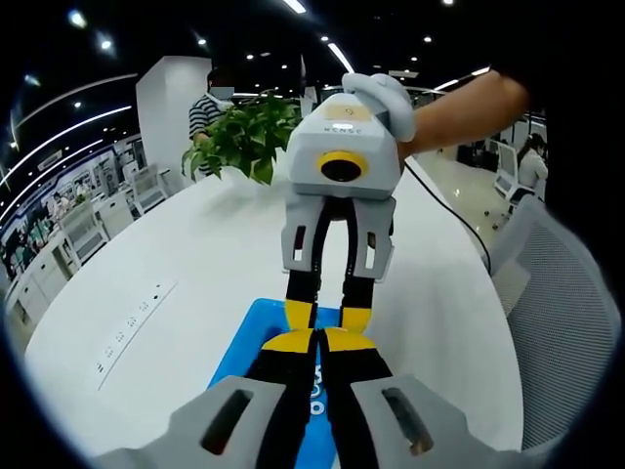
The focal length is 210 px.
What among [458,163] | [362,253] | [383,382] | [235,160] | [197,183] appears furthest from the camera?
[458,163]

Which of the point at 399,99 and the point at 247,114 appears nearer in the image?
the point at 399,99

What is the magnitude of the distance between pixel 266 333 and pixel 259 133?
454 mm

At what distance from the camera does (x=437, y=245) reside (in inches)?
14.21

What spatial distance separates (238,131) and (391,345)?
57.9cm

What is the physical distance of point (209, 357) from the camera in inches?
8.10

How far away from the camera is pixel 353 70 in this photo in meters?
4.008

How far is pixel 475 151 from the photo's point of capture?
3691mm

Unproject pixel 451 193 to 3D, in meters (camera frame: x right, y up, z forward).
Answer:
(2.063, 0.639, 2.632)

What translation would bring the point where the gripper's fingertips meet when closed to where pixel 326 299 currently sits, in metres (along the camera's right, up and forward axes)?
(0.010, -0.033, 0.170)

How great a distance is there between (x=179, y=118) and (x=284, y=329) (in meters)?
3.305

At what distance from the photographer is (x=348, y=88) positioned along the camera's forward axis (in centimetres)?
11.1

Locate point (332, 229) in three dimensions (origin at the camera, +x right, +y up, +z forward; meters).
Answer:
(0.034, 0.014, 0.448)

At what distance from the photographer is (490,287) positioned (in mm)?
246

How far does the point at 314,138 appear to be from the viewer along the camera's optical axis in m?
0.097

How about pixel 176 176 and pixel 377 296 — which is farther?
pixel 176 176

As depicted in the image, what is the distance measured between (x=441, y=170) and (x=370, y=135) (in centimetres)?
464.4

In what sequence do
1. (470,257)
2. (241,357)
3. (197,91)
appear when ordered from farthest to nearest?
(197,91)
(470,257)
(241,357)

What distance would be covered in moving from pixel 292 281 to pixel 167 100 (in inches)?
134.74

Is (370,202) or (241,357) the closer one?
(370,202)

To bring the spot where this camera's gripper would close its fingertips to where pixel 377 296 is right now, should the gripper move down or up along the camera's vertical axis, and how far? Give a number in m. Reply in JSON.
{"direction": "down", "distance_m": 0.029}

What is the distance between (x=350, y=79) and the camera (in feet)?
0.347

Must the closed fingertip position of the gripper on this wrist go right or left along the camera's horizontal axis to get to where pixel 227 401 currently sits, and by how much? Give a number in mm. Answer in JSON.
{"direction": "left", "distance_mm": 30}

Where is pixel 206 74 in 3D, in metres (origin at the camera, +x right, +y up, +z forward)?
(-1.840, 2.683, 2.275)

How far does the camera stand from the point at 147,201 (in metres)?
1.828

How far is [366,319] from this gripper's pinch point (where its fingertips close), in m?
0.038

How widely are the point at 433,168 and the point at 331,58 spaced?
3461mm
